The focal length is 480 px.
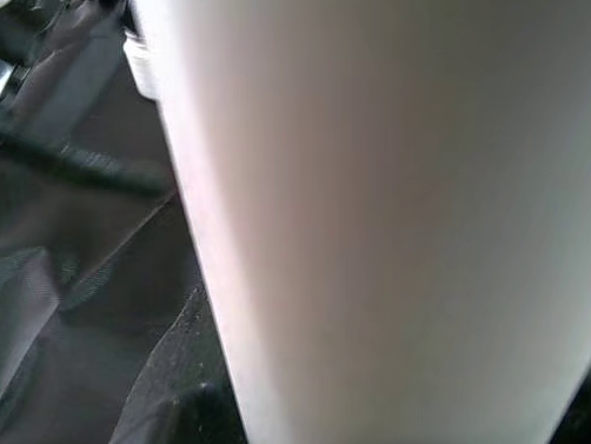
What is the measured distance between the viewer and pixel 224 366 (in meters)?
0.064

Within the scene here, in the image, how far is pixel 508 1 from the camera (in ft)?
0.127

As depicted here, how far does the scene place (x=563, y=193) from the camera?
4.7 centimetres

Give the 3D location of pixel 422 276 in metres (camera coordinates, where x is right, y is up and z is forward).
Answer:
(0.014, -0.006, 0.053)

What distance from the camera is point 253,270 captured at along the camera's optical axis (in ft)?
0.194

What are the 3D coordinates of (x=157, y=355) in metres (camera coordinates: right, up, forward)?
(-0.019, -0.019, 0.069)

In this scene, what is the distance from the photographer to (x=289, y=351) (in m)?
0.062

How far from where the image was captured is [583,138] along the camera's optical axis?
0.044 metres

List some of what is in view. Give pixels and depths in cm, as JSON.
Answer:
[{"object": "leg", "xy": [396, 185], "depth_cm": 4.8}]

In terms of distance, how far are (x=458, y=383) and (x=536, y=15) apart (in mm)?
44

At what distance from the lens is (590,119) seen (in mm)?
43

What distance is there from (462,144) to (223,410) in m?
0.044

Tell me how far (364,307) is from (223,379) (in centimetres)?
2.1

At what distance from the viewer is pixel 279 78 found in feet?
0.149
